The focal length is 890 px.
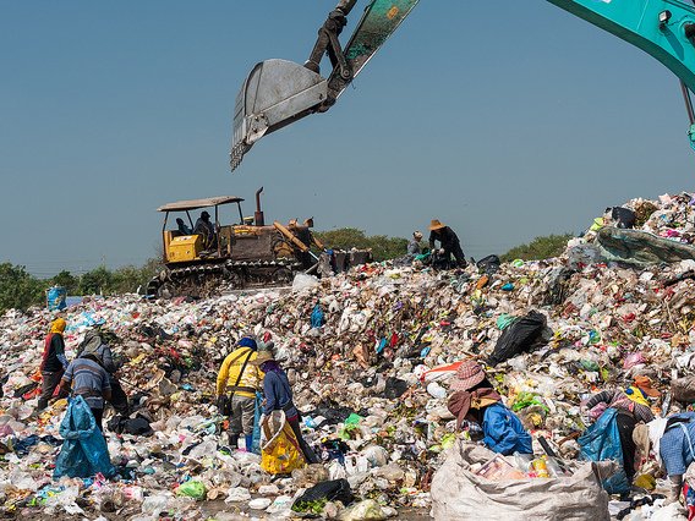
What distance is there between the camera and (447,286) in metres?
13.6

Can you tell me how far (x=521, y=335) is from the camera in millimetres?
10238

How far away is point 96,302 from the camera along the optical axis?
73.3 feet

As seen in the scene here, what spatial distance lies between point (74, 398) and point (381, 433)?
292cm

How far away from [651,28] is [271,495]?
6.10m

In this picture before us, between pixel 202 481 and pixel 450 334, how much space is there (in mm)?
5516

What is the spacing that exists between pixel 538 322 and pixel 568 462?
5.87 metres

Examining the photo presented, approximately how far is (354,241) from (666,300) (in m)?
44.5

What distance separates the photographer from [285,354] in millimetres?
14337

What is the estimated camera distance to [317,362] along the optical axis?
13744 mm

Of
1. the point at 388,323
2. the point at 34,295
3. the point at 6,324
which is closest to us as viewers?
the point at 388,323

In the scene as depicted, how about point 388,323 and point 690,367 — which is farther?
point 388,323

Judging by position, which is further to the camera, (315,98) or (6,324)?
(6,324)

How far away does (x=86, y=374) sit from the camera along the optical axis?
819 cm

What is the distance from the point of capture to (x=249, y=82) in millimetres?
8384

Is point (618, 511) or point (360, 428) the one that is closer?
point (618, 511)

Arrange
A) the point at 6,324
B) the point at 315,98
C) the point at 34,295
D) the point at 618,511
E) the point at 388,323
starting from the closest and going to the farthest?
the point at 618,511 → the point at 315,98 → the point at 388,323 → the point at 6,324 → the point at 34,295

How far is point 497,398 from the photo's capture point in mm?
5265

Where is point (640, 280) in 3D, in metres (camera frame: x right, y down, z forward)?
(3.51, 0.24, 10.69)

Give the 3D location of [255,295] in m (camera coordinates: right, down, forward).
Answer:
(-2.03, 0.77, 19.52)

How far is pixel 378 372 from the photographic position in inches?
480

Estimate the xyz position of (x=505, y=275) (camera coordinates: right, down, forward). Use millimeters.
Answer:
(2346, 226, 13197)

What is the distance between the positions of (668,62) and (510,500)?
6.72m
